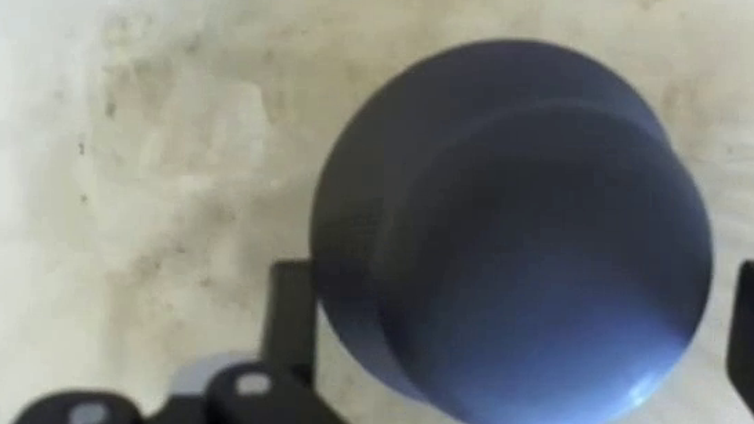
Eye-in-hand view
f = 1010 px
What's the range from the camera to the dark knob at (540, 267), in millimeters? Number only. 150
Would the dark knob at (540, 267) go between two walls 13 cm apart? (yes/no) Yes
